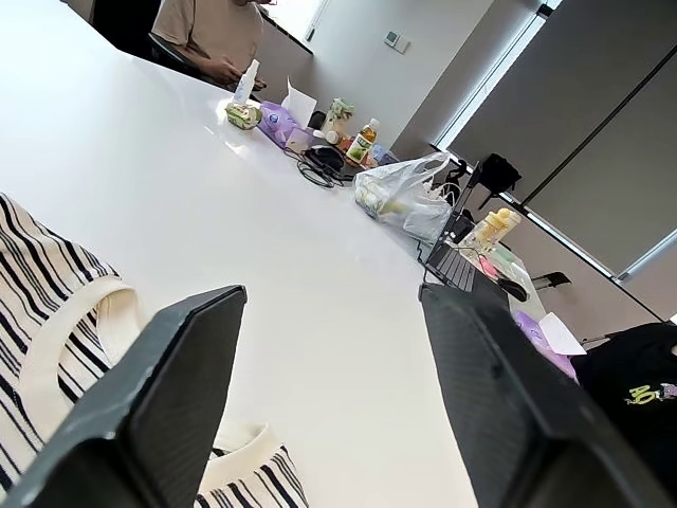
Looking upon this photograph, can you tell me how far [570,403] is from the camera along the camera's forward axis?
0.176ft

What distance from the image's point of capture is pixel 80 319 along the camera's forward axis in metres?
0.198

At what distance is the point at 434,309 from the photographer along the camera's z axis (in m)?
0.093

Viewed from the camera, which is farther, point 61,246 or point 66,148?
point 66,148

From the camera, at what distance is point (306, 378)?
286 mm

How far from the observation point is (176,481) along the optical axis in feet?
0.213

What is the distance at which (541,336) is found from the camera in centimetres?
57.9

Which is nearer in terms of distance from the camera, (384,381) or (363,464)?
(363,464)

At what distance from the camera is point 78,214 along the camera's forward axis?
27.8cm

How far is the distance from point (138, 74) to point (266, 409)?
2.198 ft

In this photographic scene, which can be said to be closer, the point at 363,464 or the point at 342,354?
the point at 363,464

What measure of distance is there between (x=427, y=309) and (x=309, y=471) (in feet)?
0.609

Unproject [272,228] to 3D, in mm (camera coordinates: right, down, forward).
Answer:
(-91, -64, 451)

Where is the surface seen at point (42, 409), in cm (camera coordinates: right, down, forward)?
(-15.0, 6.9, 16.1)

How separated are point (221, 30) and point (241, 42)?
0.096m

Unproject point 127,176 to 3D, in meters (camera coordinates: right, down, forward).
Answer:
(-0.230, -0.107, 0.353)

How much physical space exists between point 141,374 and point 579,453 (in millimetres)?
74

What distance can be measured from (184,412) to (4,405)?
0.521 feet

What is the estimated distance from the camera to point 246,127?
706 millimetres

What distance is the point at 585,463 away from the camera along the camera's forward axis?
47 millimetres

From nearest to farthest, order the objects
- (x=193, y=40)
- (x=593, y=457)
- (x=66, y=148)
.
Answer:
1. (x=593, y=457)
2. (x=66, y=148)
3. (x=193, y=40)

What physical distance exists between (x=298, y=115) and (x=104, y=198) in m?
0.560

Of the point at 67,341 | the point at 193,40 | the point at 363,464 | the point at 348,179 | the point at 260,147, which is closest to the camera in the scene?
the point at 67,341
